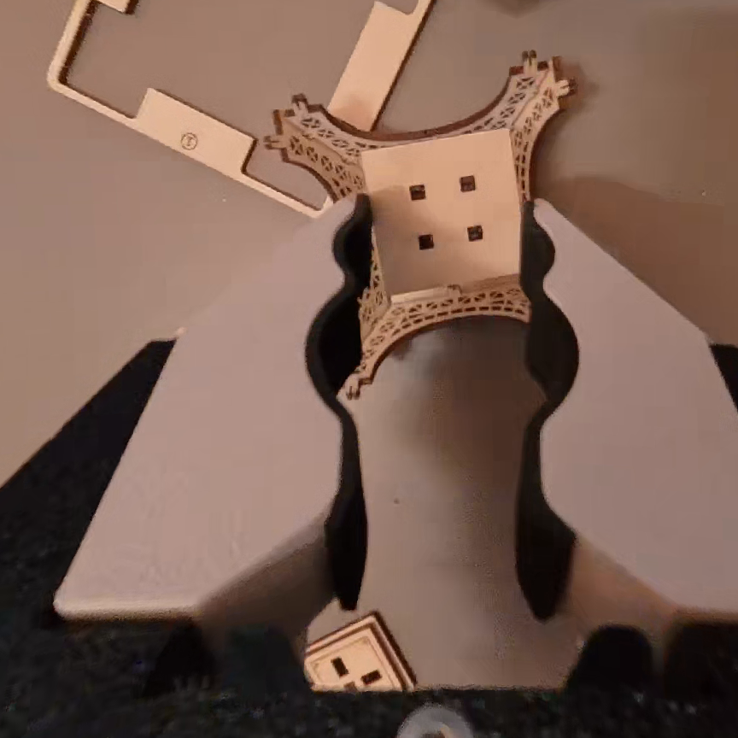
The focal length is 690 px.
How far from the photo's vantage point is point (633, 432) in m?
0.08

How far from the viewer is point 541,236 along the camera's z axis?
116 mm

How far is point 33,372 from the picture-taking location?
0.717 ft

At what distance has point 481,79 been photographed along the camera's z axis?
0.18m

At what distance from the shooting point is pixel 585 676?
0.06m

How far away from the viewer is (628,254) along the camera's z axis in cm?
18.0

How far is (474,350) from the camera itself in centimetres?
19.3

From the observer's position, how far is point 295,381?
0.09 m

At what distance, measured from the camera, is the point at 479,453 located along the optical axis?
0.20 m
